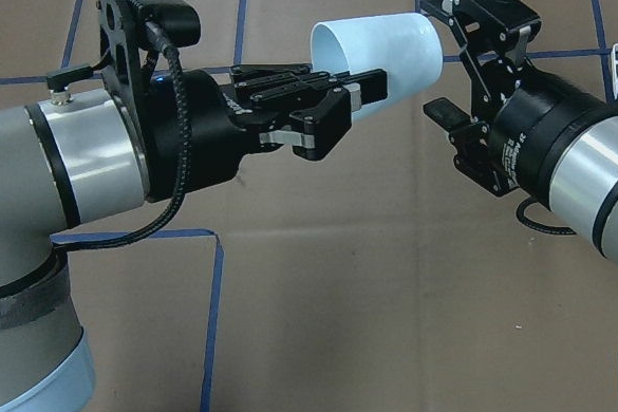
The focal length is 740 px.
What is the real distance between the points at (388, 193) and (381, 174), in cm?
2.7
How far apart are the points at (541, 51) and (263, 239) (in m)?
0.439
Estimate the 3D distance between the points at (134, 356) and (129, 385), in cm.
3.2
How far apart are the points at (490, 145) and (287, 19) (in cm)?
63.8
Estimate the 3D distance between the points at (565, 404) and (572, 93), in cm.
43.1
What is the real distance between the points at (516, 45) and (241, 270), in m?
0.508
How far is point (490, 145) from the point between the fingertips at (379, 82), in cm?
11.0
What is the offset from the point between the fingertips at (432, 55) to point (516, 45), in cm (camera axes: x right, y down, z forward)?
5.0, 1.8, -9.8
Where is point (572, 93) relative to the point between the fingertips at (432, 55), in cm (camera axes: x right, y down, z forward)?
8.3, 5.1, -11.2
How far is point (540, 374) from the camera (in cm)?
80.2
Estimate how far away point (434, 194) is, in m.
0.898
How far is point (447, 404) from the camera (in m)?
0.795
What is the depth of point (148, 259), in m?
0.885
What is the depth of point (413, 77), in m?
0.561
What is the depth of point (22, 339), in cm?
42.8
